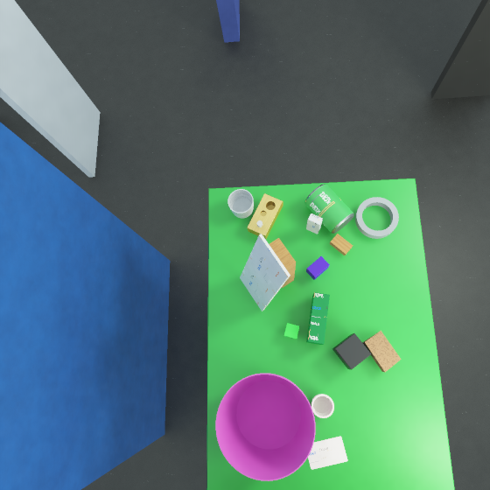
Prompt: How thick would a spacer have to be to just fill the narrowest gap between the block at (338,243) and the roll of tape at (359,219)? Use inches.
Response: 1.8 in

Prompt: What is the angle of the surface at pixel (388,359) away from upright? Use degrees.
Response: 60°

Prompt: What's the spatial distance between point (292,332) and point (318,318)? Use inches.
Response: 3.0 in

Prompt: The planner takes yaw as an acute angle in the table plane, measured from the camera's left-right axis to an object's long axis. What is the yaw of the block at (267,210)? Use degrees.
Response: 63°

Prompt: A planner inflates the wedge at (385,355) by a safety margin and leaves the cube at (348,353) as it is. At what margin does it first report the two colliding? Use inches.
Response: 0.3 in

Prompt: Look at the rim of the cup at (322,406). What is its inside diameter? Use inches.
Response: 1.7 in

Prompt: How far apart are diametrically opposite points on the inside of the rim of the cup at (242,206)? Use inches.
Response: 2.4 in

